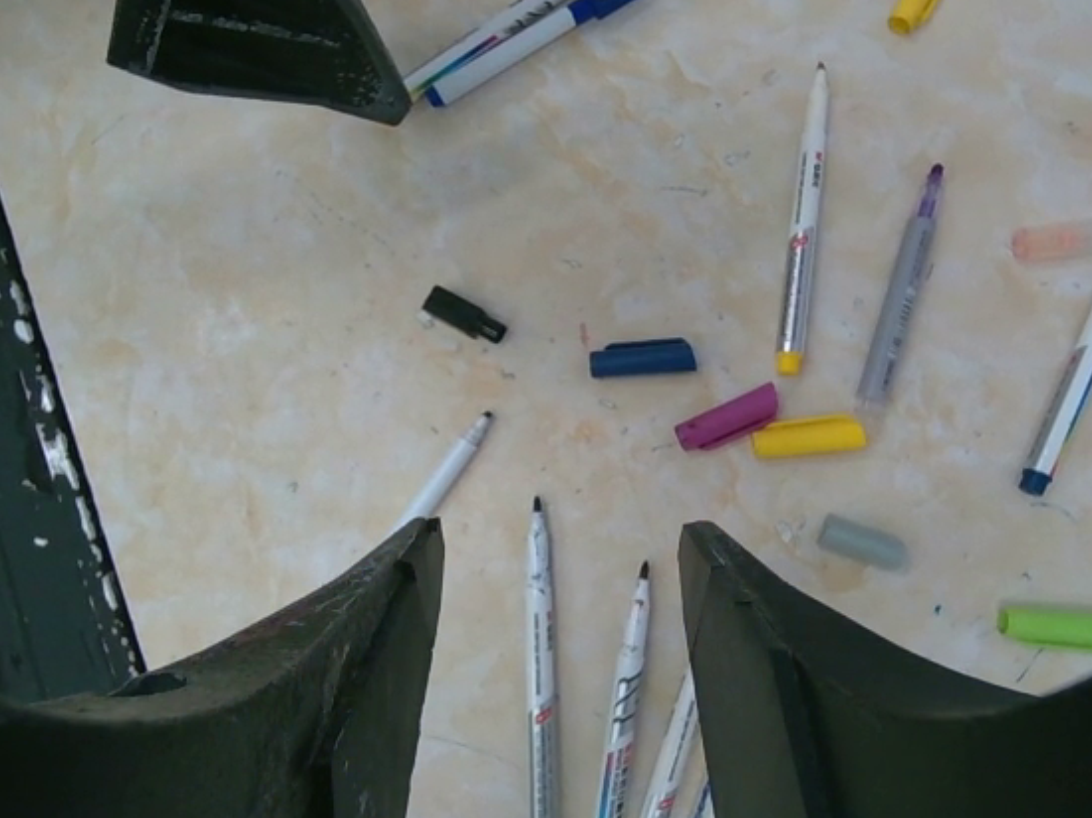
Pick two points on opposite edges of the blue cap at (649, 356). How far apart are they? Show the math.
True span: about 4.1 cm
Endpoints: (589, 361), (694, 353)
Span in the image = sqrt((694 - 589)^2 + (361 - 353)^2) = 105 px
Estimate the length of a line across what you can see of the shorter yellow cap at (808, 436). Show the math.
True span: about 4.2 cm
Endpoints: (752, 442), (865, 430)
Span in the image = sqrt((865 - 752)^2 + (442 - 430)^2) = 114 px
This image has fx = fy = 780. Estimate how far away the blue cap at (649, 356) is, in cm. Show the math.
Depth = focal length * true span / span in the image = 780 * 4.1 / 105 = 30.5 cm
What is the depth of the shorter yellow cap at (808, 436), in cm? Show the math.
Depth = focal length * true span / span in the image = 780 * 4.2 / 114 = 28.7 cm
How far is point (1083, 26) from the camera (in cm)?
31.6
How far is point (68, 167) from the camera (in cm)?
35.5
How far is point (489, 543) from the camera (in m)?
0.313
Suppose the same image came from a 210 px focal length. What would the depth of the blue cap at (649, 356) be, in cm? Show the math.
Depth = focal length * true span / span in the image = 210 * 4.1 / 105 = 8.2 cm
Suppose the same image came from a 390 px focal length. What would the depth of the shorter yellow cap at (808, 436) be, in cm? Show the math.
Depth = focal length * true span / span in the image = 390 * 4.2 / 114 = 14.4 cm
